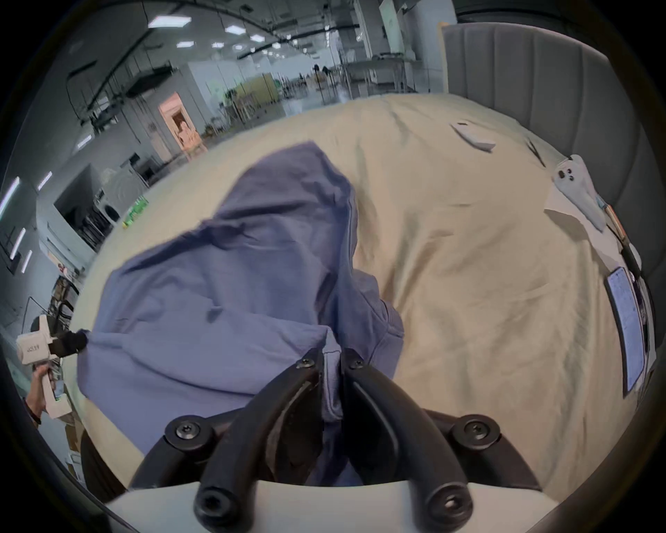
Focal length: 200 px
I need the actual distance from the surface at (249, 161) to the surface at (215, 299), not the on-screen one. Approximately 0.357 metres.
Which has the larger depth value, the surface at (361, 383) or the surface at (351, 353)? The surface at (351, 353).
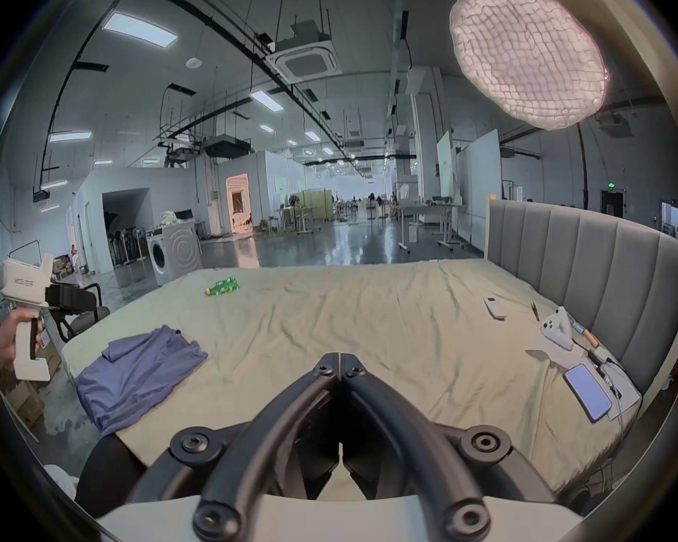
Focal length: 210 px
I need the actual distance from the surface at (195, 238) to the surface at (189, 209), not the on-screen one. Approximately 5.381 metres.
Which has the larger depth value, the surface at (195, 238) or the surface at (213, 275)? The surface at (195, 238).
